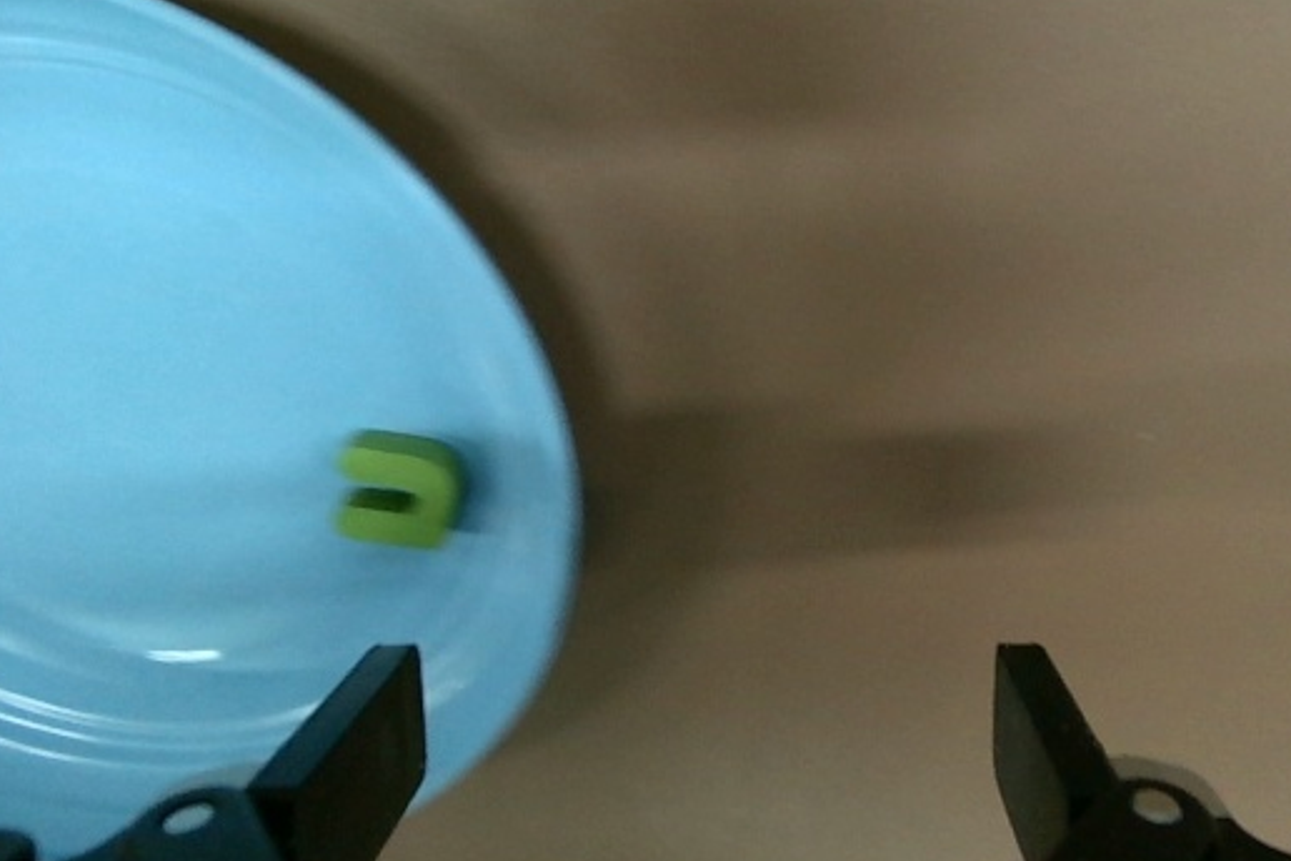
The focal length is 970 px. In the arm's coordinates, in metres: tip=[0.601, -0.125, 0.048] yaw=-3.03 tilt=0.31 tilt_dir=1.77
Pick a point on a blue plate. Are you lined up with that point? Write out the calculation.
Blue plate: at (113, 316)
Going straight down, the gripper lands at: (718, 486)
Offset right in the image ≈ -0.119 m
Offset up in the image ≈ 0.045 m
Image right, in the arm's axes = (cos(yaw), sin(yaw)) = (cos(-3.03), sin(-3.03)) = (-0.994, -0.111)
Image up, in the arm's axes = (-sin(yaw), cos(yaw)) = (0.111, -0.994)
Move = offset right × image right + offset up × image up = -0.119 × (-0.994, -0.111) + 0.045 × (0.111, -0.994) = (0.123, -0.032) m
Target = tip + move = (0.601, -0.125) + (0.123, -0.032) = (0.724, -0.157) m
Length of the move = √(0.123² + (-0.032)²) = 0.127 m
Lined up (within 0.02 m)? 0.127 ≥ 0.02, so no
